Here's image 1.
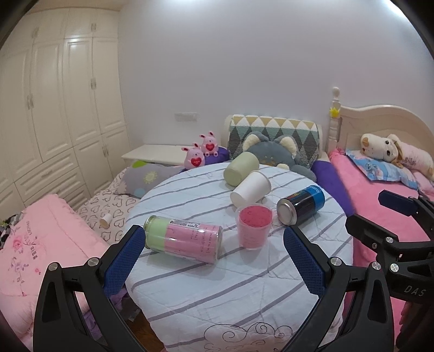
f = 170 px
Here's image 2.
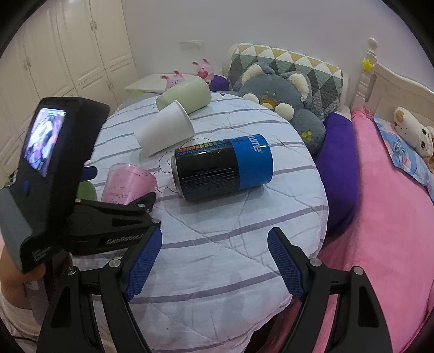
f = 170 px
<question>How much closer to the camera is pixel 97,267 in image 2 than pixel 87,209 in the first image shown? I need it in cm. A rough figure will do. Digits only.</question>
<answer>92</answer>
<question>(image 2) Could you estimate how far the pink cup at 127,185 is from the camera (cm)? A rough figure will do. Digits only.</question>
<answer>17</answer>
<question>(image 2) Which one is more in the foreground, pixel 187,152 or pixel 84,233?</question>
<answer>pixel 84,233</answer>
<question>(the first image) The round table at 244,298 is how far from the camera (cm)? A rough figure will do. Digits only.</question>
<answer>20</answer>
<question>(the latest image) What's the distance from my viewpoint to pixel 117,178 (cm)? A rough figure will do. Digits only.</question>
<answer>17</answer>
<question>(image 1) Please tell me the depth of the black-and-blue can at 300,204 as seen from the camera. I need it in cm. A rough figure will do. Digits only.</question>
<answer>30</answer>
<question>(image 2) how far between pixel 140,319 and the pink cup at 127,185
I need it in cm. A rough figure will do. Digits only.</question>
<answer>15</answer>
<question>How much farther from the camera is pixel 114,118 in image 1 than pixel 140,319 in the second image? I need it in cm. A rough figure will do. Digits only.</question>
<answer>157</answer>
